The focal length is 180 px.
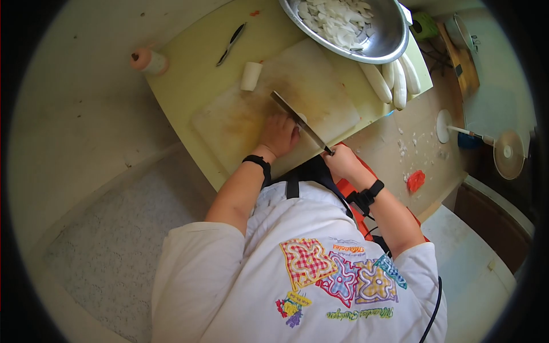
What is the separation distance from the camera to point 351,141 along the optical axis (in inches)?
51.17

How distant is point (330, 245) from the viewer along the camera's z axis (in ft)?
0.784

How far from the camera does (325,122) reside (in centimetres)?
49.2

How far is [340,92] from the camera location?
458mm

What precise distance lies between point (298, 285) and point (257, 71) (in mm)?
486

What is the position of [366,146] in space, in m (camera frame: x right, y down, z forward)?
(0.790, -0.220, 1.339)

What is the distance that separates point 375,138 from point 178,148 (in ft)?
4.961

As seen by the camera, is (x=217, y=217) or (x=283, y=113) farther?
(x=283, y=113)

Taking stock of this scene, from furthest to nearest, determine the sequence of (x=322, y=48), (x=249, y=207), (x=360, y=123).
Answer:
(x=360, y=123) > (x=322, y=48) > (x=249, y=207)

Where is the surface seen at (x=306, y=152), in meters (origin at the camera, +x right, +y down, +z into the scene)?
(0.095, -0.057, 0.510)

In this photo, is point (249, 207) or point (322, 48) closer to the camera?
point (249, 207)

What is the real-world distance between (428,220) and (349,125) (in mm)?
2473

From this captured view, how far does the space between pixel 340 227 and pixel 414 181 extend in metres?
1.931

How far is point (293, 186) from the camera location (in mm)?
444

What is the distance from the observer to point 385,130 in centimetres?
132.9

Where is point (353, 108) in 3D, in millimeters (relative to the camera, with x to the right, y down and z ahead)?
(244, -194, 477)

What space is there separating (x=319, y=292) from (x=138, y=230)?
62.7 centimetres

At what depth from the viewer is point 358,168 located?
38.0 centimetres

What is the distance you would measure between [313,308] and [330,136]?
1.531 ft

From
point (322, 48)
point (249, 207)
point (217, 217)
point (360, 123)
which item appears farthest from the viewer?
point (360, 123)

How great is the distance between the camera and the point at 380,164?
1439mm

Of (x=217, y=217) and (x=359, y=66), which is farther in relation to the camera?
(x=359, y=66)

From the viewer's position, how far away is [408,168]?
151.3cm
